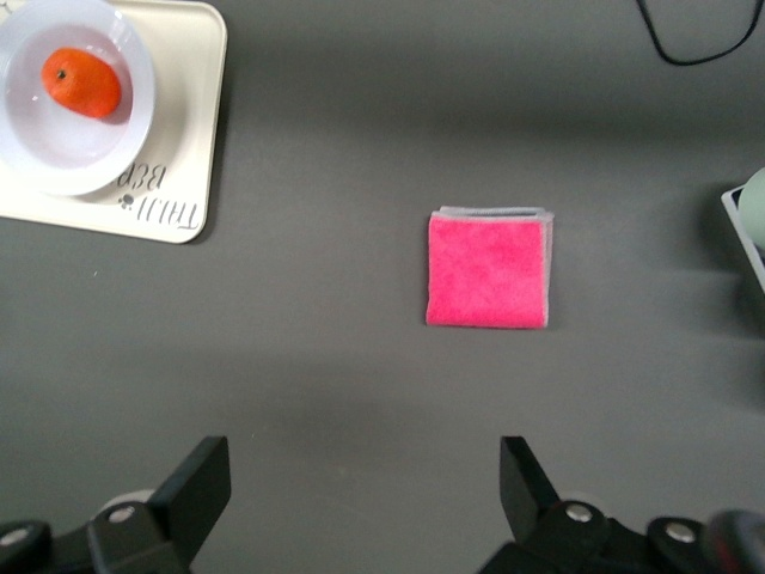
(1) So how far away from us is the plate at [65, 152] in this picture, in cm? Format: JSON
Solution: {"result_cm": 55}
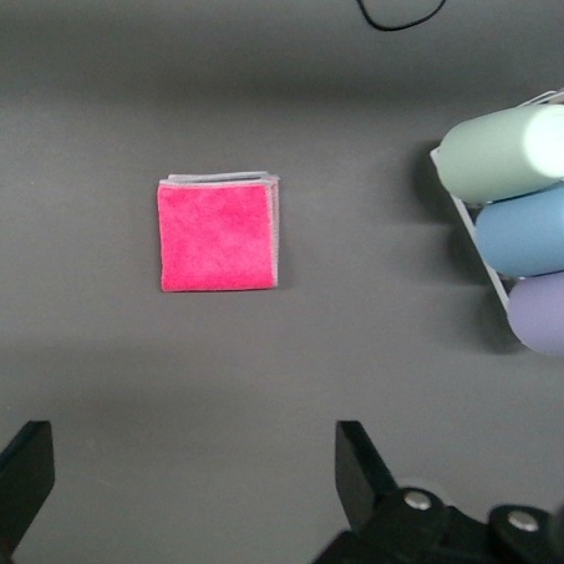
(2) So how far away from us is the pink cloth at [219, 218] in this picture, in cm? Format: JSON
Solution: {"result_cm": 49}
